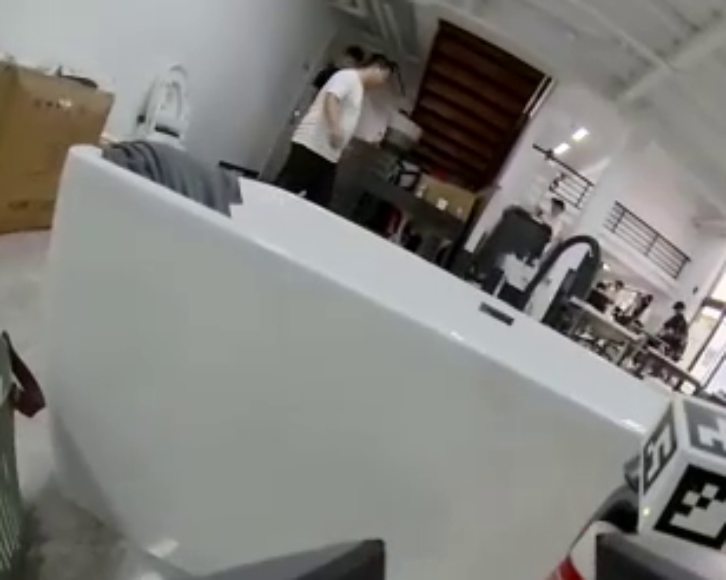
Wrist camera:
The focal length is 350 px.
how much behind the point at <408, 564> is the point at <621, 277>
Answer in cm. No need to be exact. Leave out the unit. 407
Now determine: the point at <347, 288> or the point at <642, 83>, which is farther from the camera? point at <642, 83>
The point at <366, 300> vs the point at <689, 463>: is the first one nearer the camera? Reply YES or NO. NO
